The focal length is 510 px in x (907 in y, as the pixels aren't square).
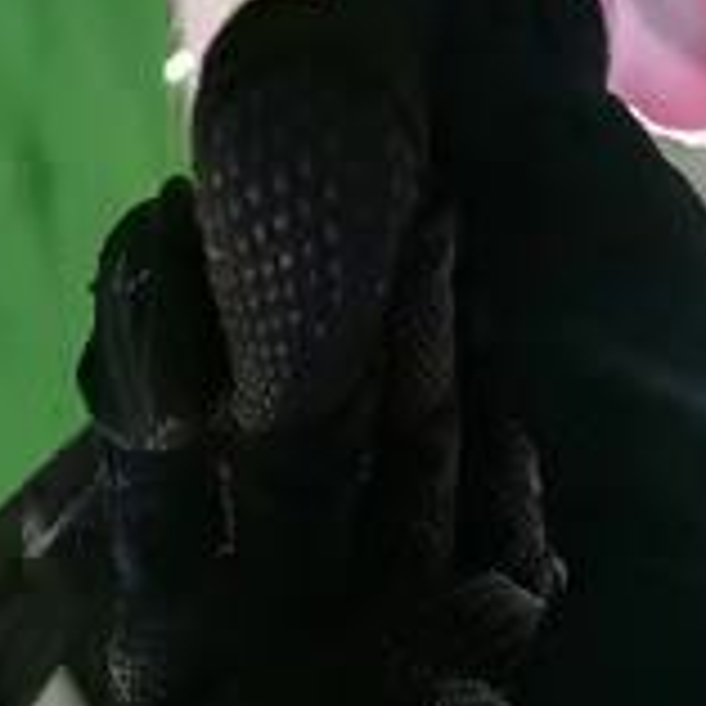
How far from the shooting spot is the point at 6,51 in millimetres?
872

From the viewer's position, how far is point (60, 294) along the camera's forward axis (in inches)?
41.09

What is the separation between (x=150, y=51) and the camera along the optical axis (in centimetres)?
105.1

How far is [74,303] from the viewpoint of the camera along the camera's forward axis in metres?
1.07

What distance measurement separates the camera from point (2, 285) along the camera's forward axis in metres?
0.96

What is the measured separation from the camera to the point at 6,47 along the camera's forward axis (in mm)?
869

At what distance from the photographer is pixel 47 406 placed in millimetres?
1079

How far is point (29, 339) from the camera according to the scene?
1021 mm

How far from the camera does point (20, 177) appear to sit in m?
0.94
